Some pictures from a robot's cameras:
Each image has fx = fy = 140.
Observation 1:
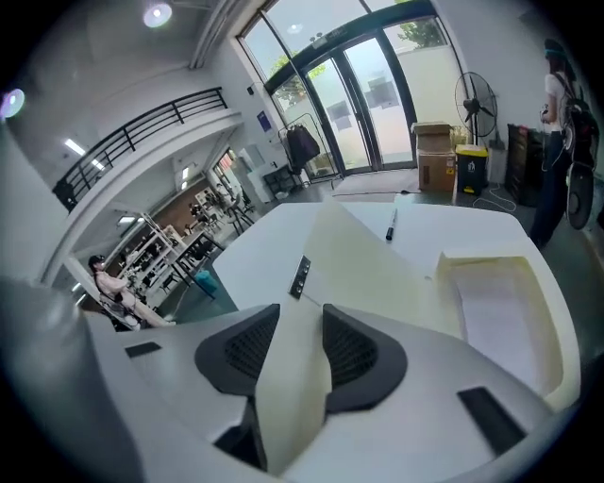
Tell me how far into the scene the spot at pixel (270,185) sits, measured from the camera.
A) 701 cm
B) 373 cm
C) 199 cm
B) 373 cm
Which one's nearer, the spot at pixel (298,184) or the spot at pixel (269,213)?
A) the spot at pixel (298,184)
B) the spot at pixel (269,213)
B) the spot at pixel (269,213)
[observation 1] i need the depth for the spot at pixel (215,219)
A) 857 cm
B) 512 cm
B) 512 cm
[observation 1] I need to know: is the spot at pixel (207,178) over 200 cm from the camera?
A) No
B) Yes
B) Yes
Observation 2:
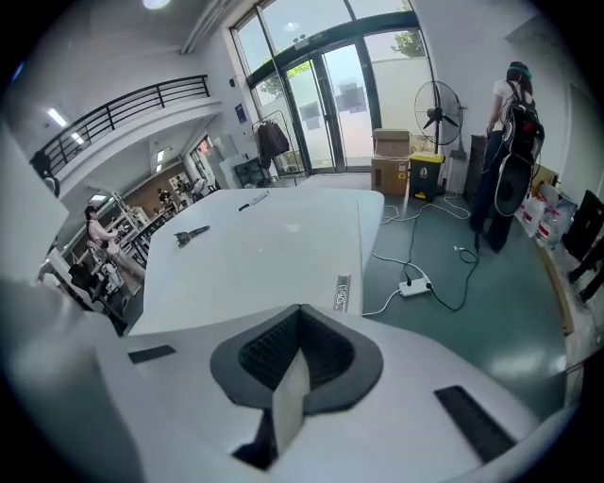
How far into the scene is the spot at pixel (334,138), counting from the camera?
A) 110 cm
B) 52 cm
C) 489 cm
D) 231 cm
D) 231 cm
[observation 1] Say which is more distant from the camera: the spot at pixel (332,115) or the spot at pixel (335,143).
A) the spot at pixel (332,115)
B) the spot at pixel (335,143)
B) the spot at pixel (335,143)
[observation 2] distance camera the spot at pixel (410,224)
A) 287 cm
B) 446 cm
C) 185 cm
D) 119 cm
D) 119 cm
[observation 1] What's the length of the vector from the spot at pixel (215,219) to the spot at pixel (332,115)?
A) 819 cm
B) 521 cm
B) 521 cm
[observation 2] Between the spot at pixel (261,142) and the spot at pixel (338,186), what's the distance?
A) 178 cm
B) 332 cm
A) 178 cm
